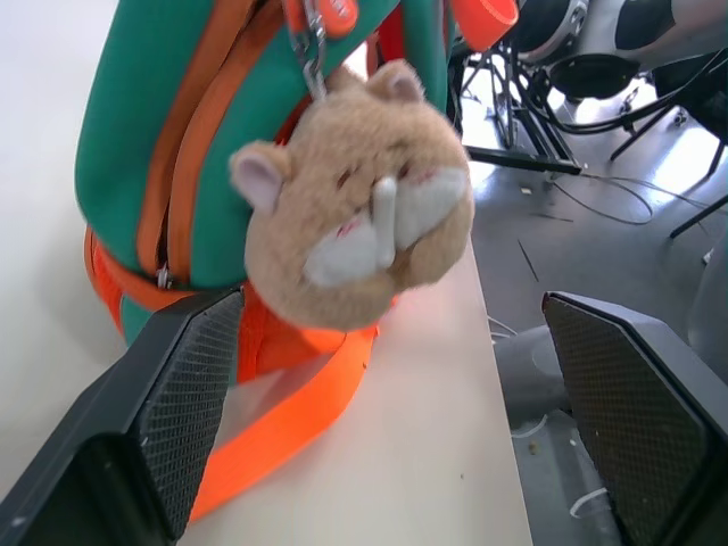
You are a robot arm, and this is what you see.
The z-distance from the camera to the charm near column 357, row 217 is 11.9 cm.
The distance from the camera to the spot at pixel column 208, row 88 is 12.4 cm.
The camera is separated from the spot at pixel column 361, row 97 by 12.1 cm.
The Euclidean distance from the spot at pixel column 265, row 72 to the charm near column 357, row 217 measures 4.7 cm.
The depth at the spot at pixel column 117, row 266 is 15.7 cm.
Looking through the camera, the spot at pixel column 131, row 133 is about 12.8 cm away.
Looking through the camera, the spot at pixel column 168, row 24 is about 11.1 cm away.
In this image, the depth of the spot at pixel column 243, row 34 is roughly 11.8 cm.
